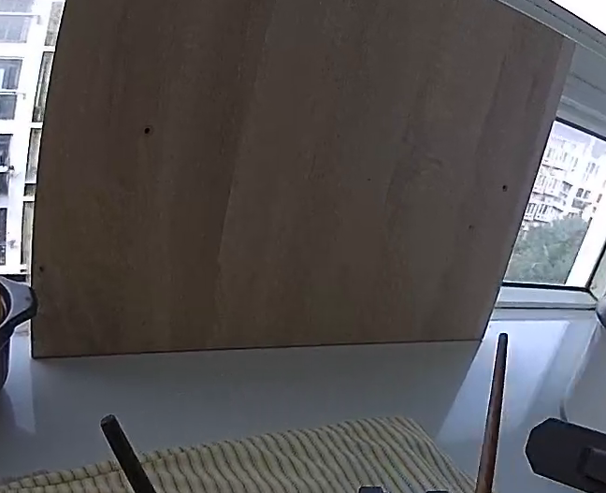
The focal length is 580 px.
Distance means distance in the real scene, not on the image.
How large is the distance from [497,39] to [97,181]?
0.431 meters

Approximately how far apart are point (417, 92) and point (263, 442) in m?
0.367

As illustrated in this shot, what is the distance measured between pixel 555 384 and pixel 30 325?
1.990ft

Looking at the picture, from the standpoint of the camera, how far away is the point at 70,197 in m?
0.456

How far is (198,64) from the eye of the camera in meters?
0.467

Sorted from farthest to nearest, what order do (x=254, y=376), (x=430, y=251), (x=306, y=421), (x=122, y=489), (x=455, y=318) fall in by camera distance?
(x=455, y=318), (x=430, y=251), (x=254, y=376), (x=306, y=421), (x=122, y=489)

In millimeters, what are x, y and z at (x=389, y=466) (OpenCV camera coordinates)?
(67, 173, 430)

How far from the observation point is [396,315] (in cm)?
65.5

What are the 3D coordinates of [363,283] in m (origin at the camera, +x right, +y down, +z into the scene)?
(0.065, 0.040, 0.618)

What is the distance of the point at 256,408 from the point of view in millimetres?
488

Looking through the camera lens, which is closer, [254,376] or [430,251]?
[254,376]

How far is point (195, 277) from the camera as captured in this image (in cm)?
53.1

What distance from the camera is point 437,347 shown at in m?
0.682

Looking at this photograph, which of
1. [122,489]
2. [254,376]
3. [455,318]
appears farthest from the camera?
[455,318]

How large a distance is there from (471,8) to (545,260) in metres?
0.528

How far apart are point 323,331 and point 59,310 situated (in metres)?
0.279

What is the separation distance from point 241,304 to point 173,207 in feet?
0.404

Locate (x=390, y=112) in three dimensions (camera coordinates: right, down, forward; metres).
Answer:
(0.083, -0.135, 0.561)

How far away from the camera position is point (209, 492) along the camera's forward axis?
368 mm

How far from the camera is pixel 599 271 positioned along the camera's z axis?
1.000m

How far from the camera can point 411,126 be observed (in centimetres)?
57.6

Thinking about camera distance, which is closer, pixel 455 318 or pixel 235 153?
pixel 235 153
